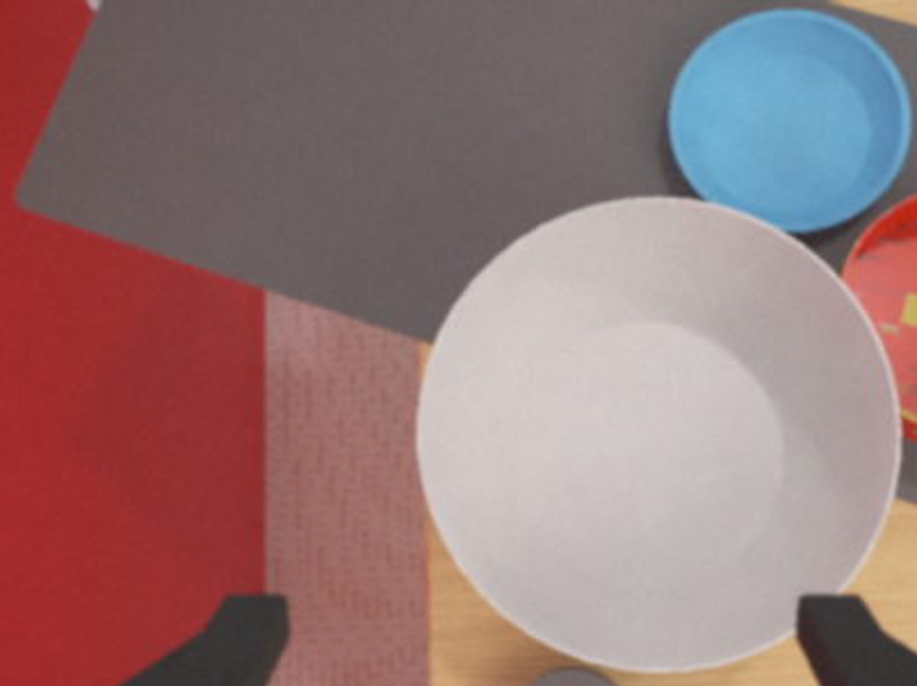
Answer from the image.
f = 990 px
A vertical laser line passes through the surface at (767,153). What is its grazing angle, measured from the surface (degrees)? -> 90 deg
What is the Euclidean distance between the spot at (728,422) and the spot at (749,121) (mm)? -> 138 mm
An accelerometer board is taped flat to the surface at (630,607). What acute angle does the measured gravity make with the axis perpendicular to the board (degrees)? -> 53 deg
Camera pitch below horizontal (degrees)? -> 74 deg
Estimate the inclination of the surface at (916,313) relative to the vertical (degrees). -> 90 deg
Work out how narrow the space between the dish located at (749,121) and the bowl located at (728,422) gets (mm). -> 35 mm
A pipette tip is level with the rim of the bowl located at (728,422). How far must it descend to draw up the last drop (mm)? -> 75 mm
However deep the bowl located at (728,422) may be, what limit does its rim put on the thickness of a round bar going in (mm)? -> 166 mm
